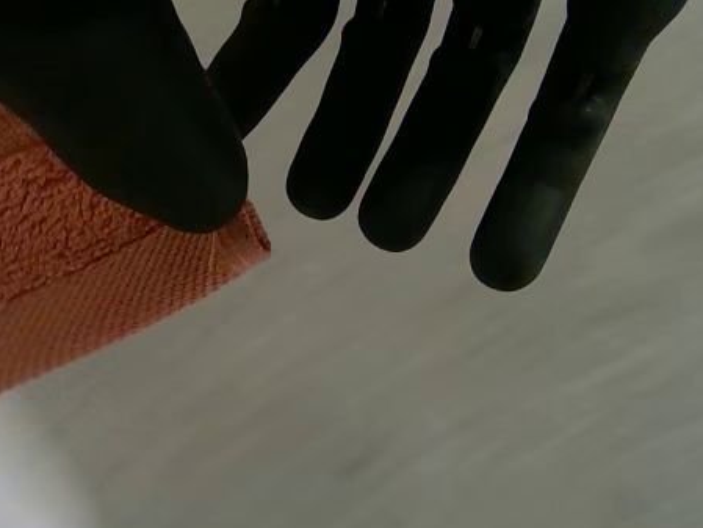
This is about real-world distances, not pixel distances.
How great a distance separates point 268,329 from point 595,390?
294mm

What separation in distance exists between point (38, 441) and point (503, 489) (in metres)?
0.435

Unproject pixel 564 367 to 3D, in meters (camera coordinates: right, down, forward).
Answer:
(0.187, 0.091, 0.553)

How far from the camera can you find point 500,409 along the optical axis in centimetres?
55.9

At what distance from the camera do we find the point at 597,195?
1.737 ft

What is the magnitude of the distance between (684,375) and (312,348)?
32.6cm

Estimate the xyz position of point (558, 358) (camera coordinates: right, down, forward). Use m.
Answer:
(0.181, 0.083, 0.551)

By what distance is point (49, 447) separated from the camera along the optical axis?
56.3cm

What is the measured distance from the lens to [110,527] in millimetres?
582

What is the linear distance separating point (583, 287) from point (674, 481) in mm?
197

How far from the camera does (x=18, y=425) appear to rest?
1.810 feet

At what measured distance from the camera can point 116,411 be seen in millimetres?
558

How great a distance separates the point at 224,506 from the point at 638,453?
38.1 cm

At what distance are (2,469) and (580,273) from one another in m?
0.530

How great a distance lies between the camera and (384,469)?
56.9cm

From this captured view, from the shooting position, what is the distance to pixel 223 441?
564mm

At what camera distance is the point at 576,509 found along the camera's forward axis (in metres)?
0.570

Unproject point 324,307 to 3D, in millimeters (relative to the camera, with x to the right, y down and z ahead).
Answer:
(-24, 39, 543)
